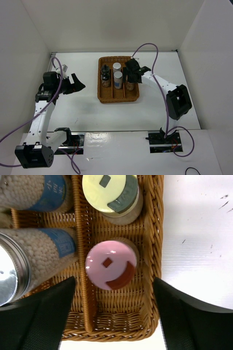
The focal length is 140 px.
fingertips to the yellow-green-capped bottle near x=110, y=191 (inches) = 3.3
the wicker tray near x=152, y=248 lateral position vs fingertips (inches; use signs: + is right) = 1.9
